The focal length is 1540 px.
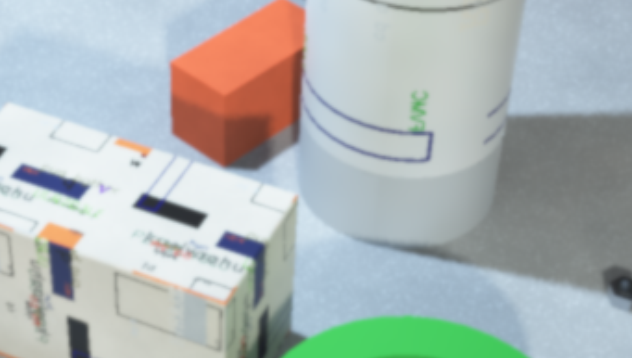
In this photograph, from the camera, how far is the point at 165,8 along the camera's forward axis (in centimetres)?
78.5

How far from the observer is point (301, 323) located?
62.2 cm

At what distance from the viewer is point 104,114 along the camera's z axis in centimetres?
71.8

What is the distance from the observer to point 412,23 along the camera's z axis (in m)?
0.582

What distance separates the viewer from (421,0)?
0.575 metres

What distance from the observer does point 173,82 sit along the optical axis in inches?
27.07

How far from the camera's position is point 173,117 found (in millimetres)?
701
